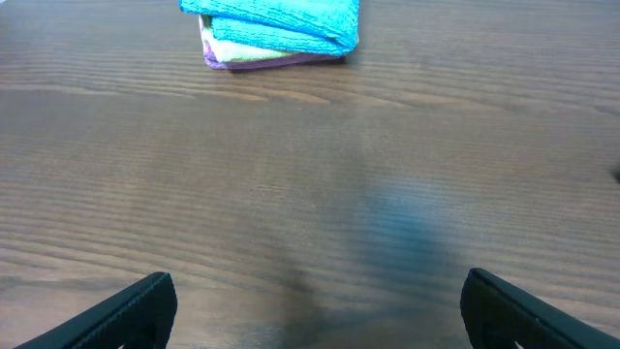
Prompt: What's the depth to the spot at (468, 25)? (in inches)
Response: 14.5 inches

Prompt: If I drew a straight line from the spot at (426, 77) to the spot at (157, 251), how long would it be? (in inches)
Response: 11.3 inches

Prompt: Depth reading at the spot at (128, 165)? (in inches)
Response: 10.4 inches

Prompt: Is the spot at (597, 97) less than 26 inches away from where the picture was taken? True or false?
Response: True

